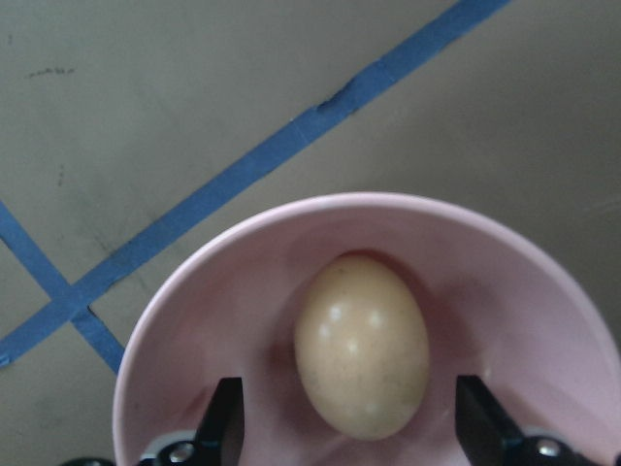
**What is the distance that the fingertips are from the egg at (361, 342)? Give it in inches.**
That's about 1.5 in.

